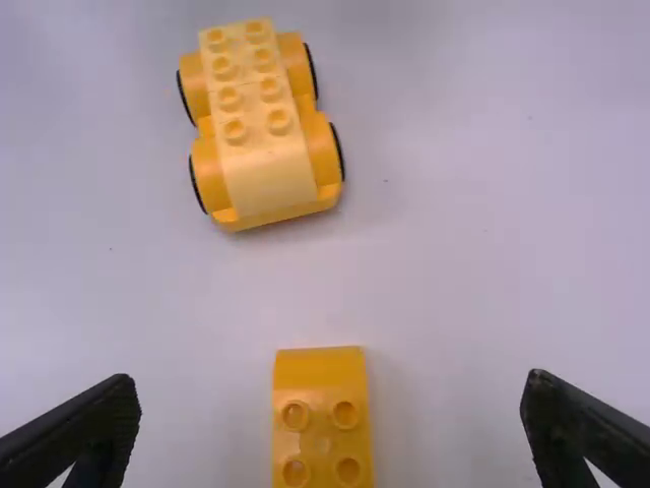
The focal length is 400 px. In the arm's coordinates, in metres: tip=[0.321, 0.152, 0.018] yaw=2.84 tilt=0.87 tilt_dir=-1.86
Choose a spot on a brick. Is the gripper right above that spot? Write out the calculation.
Brick: at (322, 421)
Where the gripper would land: (330, 401)
Gap right in the picture ≈ -0.002 m
Gap up in the picture ≈ -0.006 m
Picture right, in the arm's axes = (cos(yaw), sin(yaw)) = (cos(2.84), sin(2.84)) = (-0.955, 0.297)
Picture up, in the arm's axes = (-sin(yaw), cos(yaw)) = (-0.297, -0.955)
Move = gap right * picture right + gap up * picture up = -0.002 * (-0.955, 0.297) + (-0.006) * (-0.297, -0.955) = (0.004, 0.005) m
New position = tip + move = (0.321, 0.152) + (0.004, 0.005) = (0.325, 0.157) m
Distance to move = sqrt(0.004^2 + 0.005^2) = 0.006 m
Lined up (within 0.02 m)? 0.006 < 0.02, so yes
